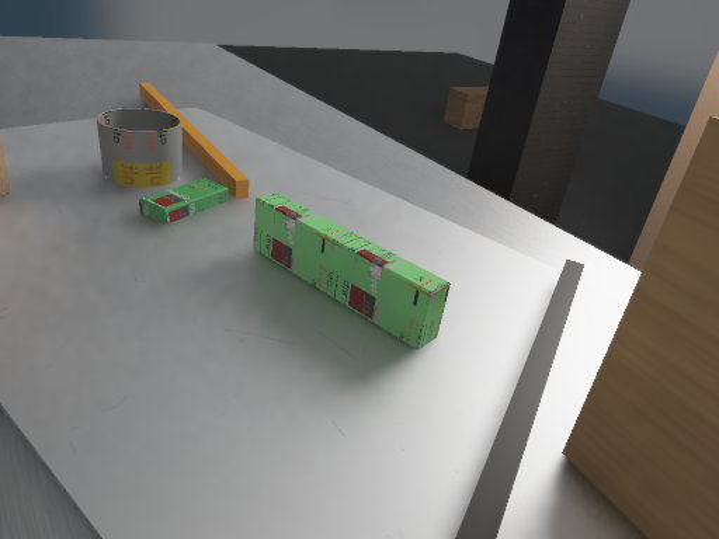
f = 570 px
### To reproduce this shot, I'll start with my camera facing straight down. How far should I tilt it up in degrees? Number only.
61

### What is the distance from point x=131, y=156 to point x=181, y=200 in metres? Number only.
0.050

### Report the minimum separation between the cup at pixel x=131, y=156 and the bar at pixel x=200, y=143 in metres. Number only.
0.019

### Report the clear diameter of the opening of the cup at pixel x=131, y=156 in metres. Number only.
0.048

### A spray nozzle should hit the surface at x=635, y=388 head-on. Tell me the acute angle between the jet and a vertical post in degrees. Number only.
90

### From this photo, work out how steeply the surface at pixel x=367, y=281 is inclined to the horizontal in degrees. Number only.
90

